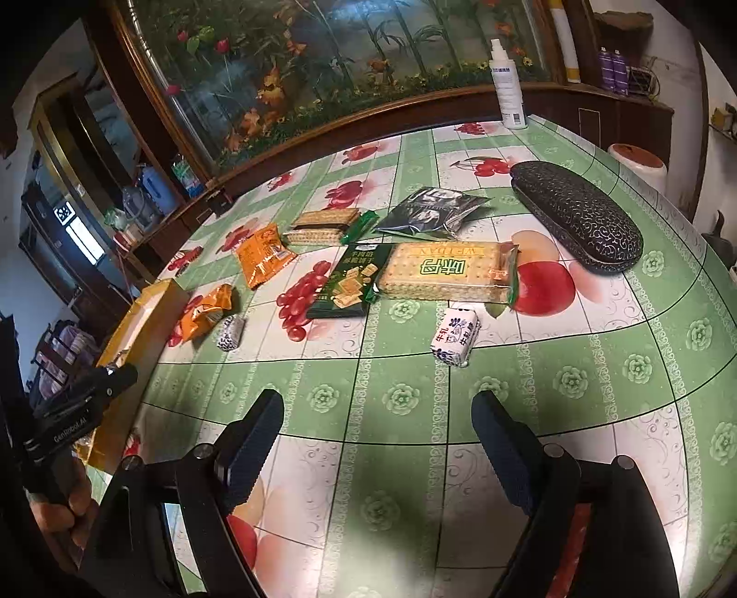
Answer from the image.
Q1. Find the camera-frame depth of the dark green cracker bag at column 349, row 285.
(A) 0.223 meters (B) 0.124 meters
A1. A

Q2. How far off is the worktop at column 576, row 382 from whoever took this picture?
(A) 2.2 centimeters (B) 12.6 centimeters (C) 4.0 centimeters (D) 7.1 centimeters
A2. B

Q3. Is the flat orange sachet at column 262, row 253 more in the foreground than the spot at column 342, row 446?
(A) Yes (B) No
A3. B

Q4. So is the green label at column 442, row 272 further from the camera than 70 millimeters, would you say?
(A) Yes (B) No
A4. A

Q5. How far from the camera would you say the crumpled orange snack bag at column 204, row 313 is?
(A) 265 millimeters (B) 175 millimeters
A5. A

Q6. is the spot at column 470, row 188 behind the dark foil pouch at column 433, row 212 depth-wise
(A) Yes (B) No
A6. A

